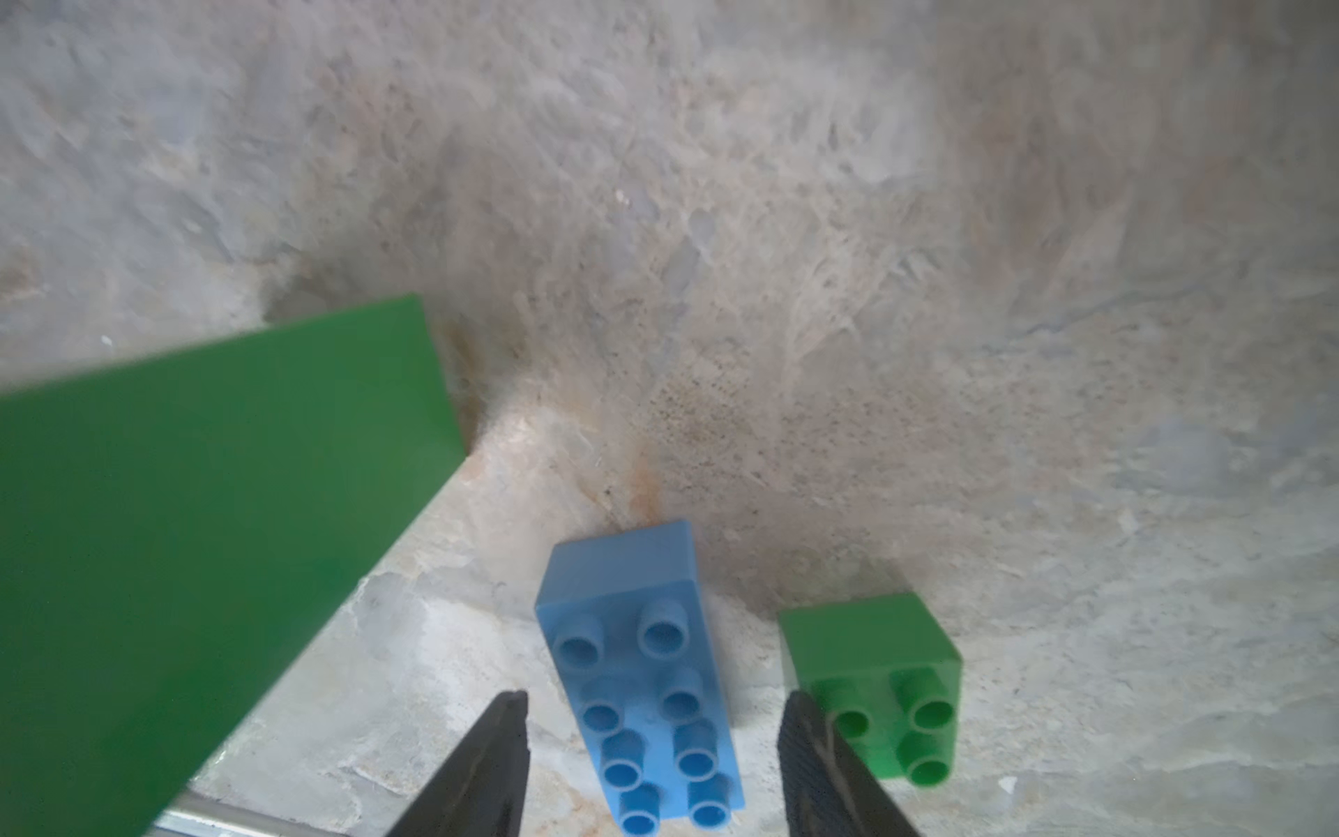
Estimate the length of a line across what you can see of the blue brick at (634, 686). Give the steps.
Real size ≈ 2.9 cm
Opposite edges: (569, 700), (716, 670)
Size in pixels = √((716 − 569)² + (700 − 670)²) = 150 px
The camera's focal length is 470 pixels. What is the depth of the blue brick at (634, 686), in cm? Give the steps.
Depth = focal length × real size / size in pixels = 470 × 2.9 / 150 = 9.1 cm
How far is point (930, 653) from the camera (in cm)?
9.3
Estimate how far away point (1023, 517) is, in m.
0.101
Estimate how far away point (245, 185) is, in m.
0.081
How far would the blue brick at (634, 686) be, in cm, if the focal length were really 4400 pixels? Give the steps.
Depth = focal length × real size / size in pixels = 4400 × 2.9 / 150 = 85.1 cm
